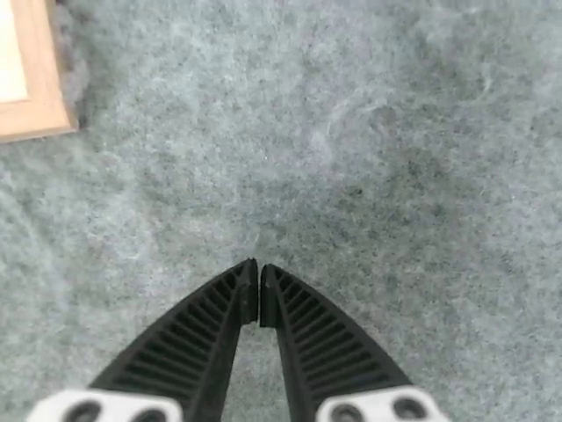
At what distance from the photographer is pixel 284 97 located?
0.14 meters

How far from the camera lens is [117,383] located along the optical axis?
7.8 cm

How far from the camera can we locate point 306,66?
0.14 meters

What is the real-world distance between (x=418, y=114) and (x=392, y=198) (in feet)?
0.10

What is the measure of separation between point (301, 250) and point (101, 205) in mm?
70

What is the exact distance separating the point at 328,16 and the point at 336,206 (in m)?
0.07

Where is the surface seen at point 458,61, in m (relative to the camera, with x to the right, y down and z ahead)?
(0.062, -0.055, 0.145)

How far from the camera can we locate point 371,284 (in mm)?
145

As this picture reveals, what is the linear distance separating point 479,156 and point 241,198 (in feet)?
0.29

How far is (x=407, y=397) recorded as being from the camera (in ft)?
0.25

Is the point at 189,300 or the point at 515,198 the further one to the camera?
the point at 515,198

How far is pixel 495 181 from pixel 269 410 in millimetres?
118

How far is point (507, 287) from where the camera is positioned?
0.493 ft

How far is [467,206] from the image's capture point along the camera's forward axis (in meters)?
0.15

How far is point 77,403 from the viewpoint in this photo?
71 millimetres

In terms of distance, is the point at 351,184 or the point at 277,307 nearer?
the point at 277,307

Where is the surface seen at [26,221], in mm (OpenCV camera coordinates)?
(-87, 4, 132)

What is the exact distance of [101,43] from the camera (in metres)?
0.13

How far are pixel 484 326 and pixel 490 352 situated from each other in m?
0.01

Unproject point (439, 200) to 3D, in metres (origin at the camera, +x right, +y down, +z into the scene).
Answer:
(0.055, -0.004, 0.146)
